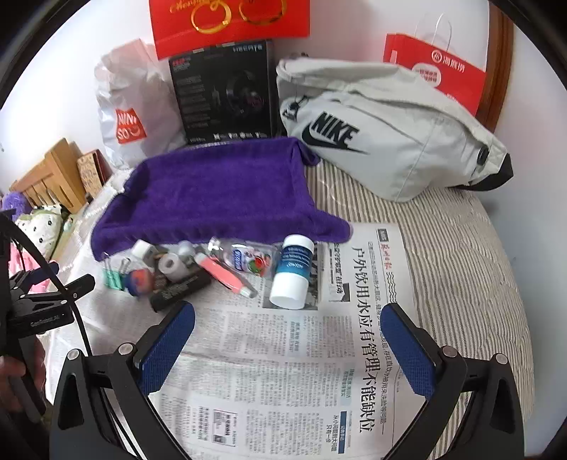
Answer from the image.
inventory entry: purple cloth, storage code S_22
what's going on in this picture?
a gripper with two dark jaws is facing a newspaper-covered surface with a purple cloth, a bunch of small items, and some bags and a black box at the back.
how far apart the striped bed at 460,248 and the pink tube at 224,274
13.6 inches.
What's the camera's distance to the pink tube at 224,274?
9.4 inches.
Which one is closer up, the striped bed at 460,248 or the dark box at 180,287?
The dark box.
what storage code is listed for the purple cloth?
the storage code listed is S_22.
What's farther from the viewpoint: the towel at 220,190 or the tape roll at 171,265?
The towel.
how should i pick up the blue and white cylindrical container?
grip its sides gently and evenly
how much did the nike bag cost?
can't tell from the photo
